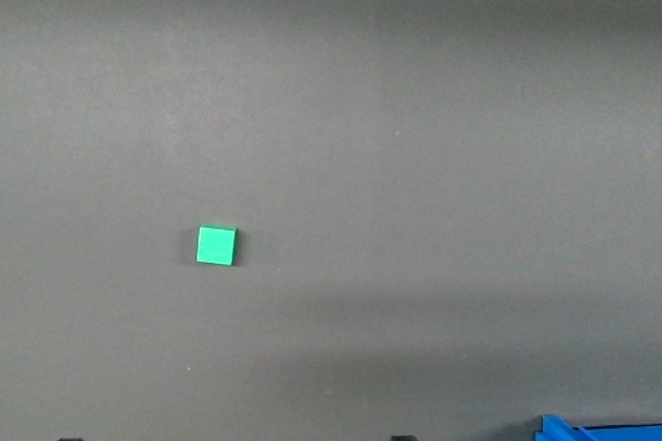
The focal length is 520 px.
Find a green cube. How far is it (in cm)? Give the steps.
Pixel: (216, 245)
Edge pixels: (197, 242), (235, 246)
Apparent span = sqrt((235 - 197)^2 + (246 - 242)^2) = 38 px
Real span: about 4.0 cm
Depth = focal length * real span / apparent span = 520 * 4.0 / 38 = 54.7 cm
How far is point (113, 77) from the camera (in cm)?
53.0
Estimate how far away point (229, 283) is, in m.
0.571
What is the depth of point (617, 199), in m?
0.554
